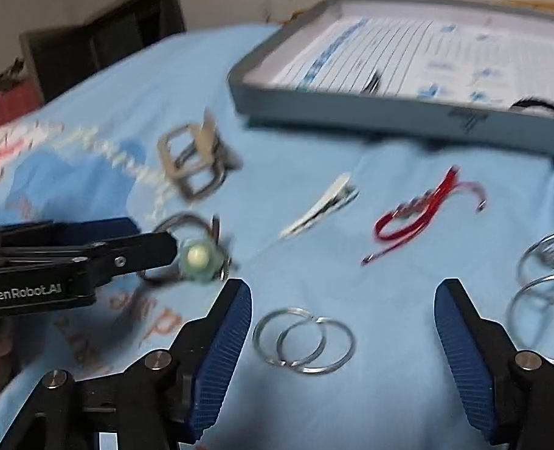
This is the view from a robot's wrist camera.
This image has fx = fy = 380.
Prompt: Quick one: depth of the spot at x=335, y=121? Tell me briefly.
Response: It's roughly 24.5 cm from the lens.

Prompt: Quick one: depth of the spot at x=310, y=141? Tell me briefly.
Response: It's roughly 26.9 cm from the lens.

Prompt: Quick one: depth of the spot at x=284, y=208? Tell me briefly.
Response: It's roughly 22.8 cm from the lens.

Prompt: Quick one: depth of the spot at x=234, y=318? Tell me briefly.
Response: It's roughly 10.4 cm from the lens.

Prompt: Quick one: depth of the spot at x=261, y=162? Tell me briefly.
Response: It's roughly 26.9 cm from the lens.

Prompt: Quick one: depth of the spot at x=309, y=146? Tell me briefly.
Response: It's roughly 26.6 cm from the lens.

